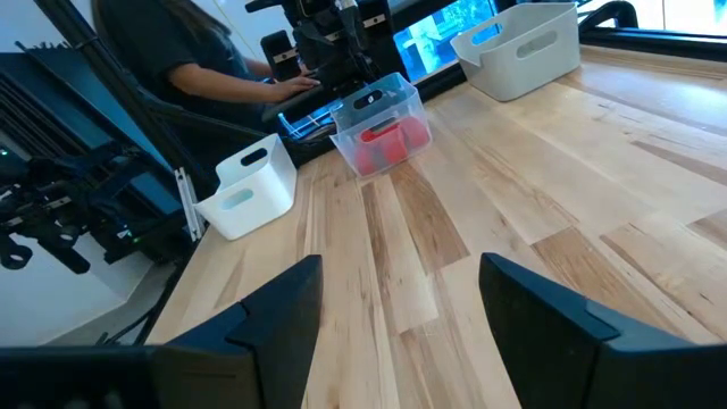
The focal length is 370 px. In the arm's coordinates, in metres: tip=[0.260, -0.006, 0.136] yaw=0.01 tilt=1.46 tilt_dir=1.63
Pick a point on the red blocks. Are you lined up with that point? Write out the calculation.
Red blocks: pixel (392, 141)
Spot straight below the gripper: below the picture
Error right in the picture ≈ -0.024 m
Error up in the picture ≈ 0.412 m
Picture right, in the arm's axes = (cos(yaw), sin(yaw)) = (cos(0.01), sin(0.01)) = (1.000, 0.010)
Picture up, in the arm's axes = (-sin(yaw), cos(yaw)) = (-0.010, 1.000)
Move = error right * picture right + error up * picture up = -0.024 * (1.000, 0.010) + 0.412 * (-0.010, 1.000) = (-0.028, 0.412) m
Target = tip + move = (0.260, -0.006) + (-0.028, 0.412) = (0.232, 0.406) m
Distance to move = sqrt((-0.028)^2 + 0.412^2) = 0.413 m
Lined up (within 0.02 m)? 0.413 >= 0.02, so no
